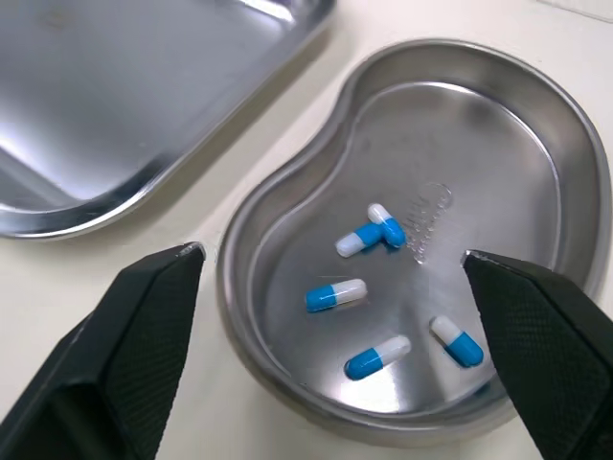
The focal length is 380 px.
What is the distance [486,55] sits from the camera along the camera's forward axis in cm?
17.6

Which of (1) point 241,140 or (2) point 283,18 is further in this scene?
(2) point 283,18

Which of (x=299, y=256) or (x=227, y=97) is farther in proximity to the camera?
(x=227, y=97)

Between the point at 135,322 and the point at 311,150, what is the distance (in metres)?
0.11

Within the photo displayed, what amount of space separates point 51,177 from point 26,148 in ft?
0.08

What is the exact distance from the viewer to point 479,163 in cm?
17.7

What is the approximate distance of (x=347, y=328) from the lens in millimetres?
139

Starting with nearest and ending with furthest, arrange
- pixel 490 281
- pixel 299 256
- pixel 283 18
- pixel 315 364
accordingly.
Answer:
pixel 490 281, pixel 315 364, pixel 299 256, pixel 283 18

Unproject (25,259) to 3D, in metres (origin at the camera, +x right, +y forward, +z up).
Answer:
(-0.112, 0.148, -0.010)

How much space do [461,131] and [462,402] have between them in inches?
4.98

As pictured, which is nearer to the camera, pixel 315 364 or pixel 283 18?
pixel 315 364

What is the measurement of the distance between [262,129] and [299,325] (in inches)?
3.82

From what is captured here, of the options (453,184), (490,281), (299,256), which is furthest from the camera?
(453,184)

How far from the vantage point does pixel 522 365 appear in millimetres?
75

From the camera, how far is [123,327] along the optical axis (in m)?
0.06

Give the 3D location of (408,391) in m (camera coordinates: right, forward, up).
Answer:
(0.035, 0.127, -0.054)

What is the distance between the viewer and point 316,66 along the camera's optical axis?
0.20 meters

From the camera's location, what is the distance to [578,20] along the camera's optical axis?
233 millimetres

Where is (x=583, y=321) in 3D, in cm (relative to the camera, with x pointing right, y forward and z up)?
(4.7, 6.3, -1.5)

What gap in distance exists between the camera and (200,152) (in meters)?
0.17

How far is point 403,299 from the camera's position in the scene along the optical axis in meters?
0.15

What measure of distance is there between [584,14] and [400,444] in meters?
0.28

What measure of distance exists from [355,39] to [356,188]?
0.338ft
